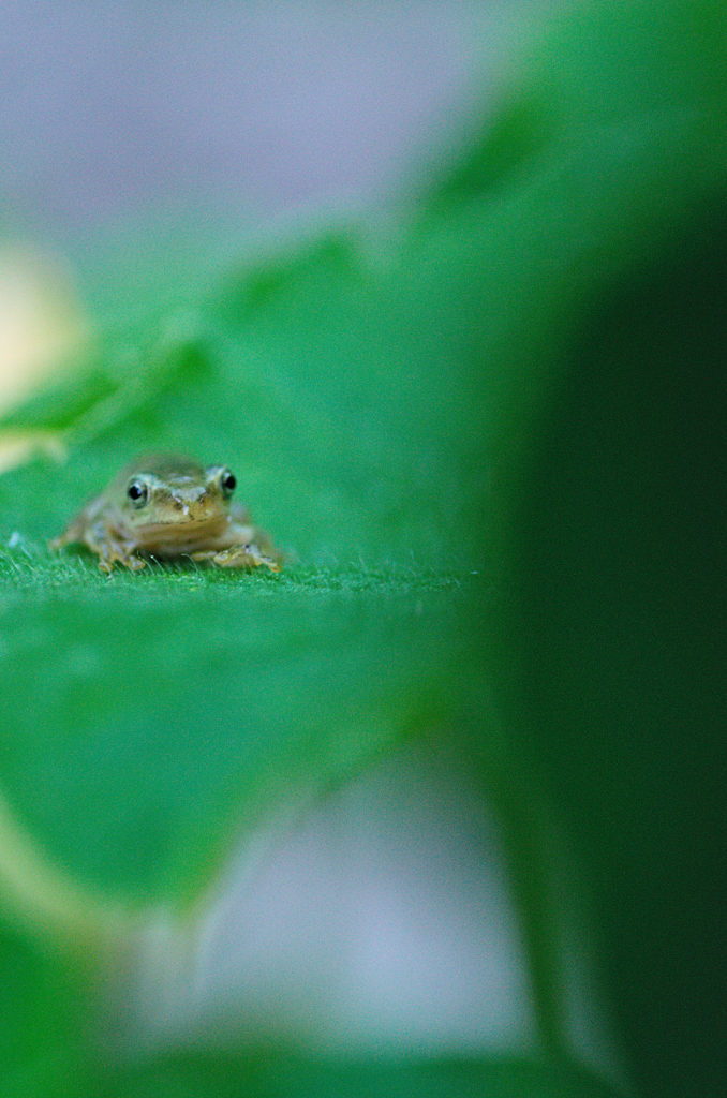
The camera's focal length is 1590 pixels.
(1) What's the distance from my viewpoint to the frog located at 169,517?
(A) 228 millimeters
(B) 329 millimeters
(C) 110 millimeters
(D) 158 millimeters
Solution: C
